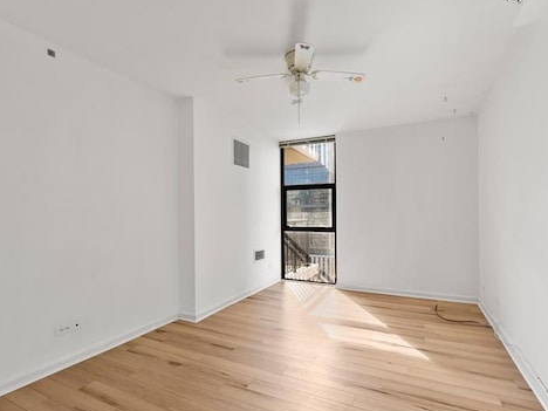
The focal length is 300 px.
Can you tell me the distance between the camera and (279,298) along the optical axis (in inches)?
165

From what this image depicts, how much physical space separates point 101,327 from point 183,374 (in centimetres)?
94

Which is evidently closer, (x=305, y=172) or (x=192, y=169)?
(x=192, y=169)

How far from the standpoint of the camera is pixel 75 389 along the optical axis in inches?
78.9

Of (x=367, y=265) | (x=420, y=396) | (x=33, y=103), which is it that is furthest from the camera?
(x=367, y=265)

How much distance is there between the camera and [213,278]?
3599 mm

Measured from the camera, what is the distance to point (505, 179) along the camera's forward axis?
260 centimetres

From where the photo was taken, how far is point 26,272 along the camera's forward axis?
211 centimetres

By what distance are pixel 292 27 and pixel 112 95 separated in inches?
68.1

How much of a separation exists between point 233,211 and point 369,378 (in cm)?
259

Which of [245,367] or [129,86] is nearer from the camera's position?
[245,367]

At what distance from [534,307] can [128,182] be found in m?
3.38

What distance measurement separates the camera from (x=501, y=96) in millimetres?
2689

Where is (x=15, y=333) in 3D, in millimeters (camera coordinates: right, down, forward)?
(-1755, 873, 2034)

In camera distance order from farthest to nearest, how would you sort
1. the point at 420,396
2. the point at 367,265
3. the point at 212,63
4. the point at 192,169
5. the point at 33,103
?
the point at 367,265, the point at 192,169, the point at 212,63, the point at 33,103, the point at 420,396

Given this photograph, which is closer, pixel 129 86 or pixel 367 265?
pixel 129 86

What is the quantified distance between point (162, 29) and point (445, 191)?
151 inches

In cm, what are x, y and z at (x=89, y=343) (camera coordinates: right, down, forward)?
(-154, 116, 249)

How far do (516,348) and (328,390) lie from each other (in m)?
1.57

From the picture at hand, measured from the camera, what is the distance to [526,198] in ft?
6.83

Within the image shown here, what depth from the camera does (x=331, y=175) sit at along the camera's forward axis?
5042 millimetres

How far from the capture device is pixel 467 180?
3.98 m

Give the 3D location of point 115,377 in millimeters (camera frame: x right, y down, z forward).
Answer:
(-1155, 1260, 2154)
